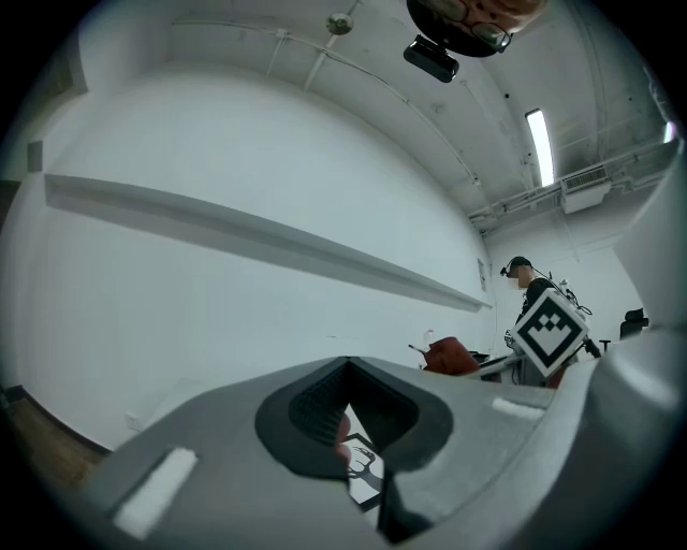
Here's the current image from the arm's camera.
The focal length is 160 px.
The cloth @ (451, 356) appears at a camera distance of twenty-one centimetres.
From where the picture was taken, point (318, 143) is about ninety-one centimetres away.
Between point (206, 327) and point (330, 204), the greater distance from the camera belongs to point (330, 204).
Point (453, 323) sits one hundred sixty-three centimetres from the camera.
Point (342, 150) appears at a camera distance of one hundred two centimetres.
Looking at point (411, 326) and point (477, 201), what sits nearer the lens is point (411, 326).
